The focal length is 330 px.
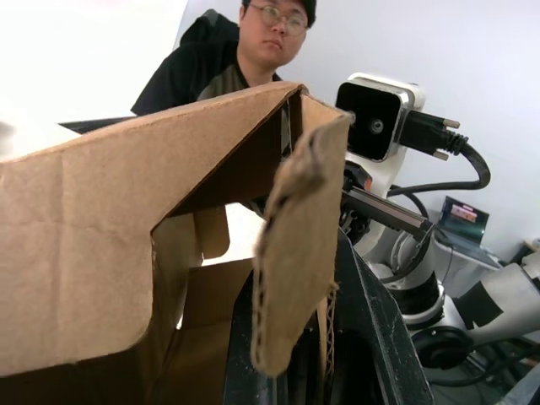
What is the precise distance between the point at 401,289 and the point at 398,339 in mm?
261

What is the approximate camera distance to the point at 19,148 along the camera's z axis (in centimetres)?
49.4

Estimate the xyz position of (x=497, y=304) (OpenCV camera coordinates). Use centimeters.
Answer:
(22.0, 10.0, 31.8)

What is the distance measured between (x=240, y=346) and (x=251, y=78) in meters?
0.938

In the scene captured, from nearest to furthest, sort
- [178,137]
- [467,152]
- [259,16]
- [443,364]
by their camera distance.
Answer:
[178,137] → [467,152] → [443,364] → [259,16]

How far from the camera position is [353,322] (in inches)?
2.52

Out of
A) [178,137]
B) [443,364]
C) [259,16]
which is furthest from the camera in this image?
[259,16]

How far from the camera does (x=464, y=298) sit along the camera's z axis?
349 mm

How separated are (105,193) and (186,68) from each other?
932 millimetres

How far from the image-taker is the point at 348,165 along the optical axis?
20.1 cm

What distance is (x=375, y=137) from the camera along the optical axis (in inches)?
7.36

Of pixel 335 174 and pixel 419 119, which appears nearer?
pixel 335 174

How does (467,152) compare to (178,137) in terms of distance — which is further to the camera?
(467,152)

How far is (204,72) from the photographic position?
902 millimetres

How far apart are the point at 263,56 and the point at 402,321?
92.5 centimetres

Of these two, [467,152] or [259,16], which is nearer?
[467,152]

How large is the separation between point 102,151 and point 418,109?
18.6 centimetres

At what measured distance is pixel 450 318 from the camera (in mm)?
331

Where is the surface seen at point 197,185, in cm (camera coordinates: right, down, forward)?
(-1.2, -0.3, 5.6)

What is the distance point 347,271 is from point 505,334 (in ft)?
1.117

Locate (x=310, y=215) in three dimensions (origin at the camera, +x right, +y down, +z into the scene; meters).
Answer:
(0.008, 0.003, 0.062)

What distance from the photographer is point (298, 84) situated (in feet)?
0.201

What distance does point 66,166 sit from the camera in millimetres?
55
